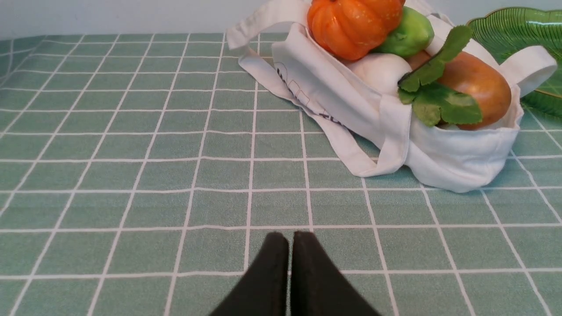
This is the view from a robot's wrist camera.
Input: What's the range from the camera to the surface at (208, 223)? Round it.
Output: 30 centimetres.
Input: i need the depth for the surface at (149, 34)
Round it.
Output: 55 centimetres.
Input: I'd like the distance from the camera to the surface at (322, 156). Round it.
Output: 36 centimetres.
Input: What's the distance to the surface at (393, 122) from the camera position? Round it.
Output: 31 centimetres.
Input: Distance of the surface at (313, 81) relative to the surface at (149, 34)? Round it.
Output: 31 centimetres.
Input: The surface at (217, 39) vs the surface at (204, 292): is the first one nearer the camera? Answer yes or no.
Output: No.
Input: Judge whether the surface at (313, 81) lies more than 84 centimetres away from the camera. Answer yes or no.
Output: No.
